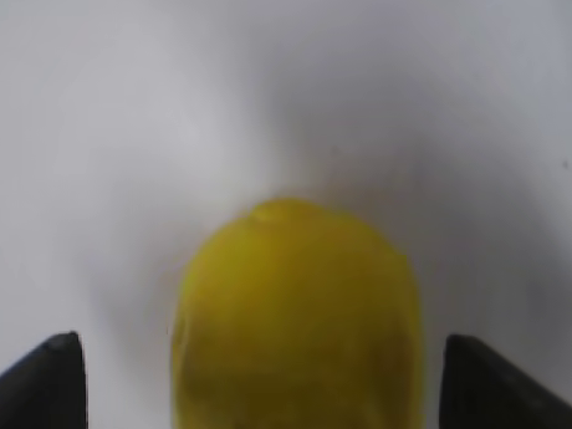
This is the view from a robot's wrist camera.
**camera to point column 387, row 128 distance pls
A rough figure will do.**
15 cm

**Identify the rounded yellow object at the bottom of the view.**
It looks like a lemon, though the image is blurry.

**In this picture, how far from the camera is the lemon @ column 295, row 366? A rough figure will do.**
11 cm

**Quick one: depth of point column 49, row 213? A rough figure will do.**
16 cm

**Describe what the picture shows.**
A blurry close-up shows a rounded yellow object, probably a lemon, against a pale grey-white surface, with a dark gripper finger at each bottom corner.

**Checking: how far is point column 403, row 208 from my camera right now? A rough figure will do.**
15 cm

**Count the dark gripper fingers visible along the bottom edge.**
Two gripper fingers.

